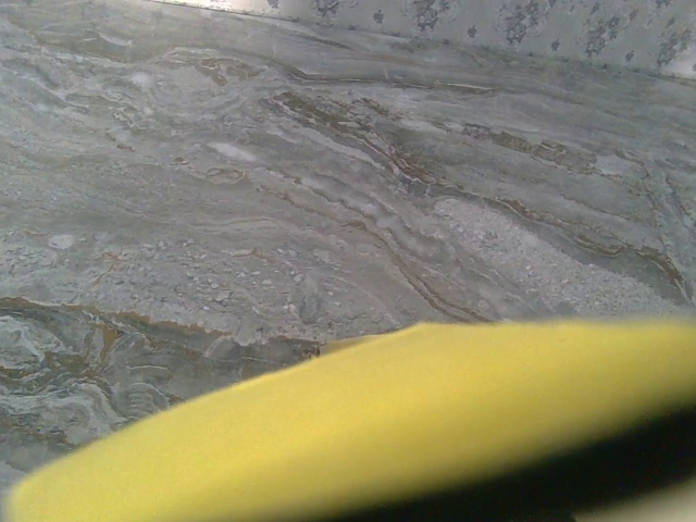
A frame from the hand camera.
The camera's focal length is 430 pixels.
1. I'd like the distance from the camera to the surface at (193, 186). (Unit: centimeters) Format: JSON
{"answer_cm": 24.8}
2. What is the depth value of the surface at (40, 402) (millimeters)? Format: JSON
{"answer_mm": 153}
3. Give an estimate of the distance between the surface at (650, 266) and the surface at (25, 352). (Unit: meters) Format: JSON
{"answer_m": 0.344}
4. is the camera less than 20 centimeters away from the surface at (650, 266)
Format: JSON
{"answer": false}
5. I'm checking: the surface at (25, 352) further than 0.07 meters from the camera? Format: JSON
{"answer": true}
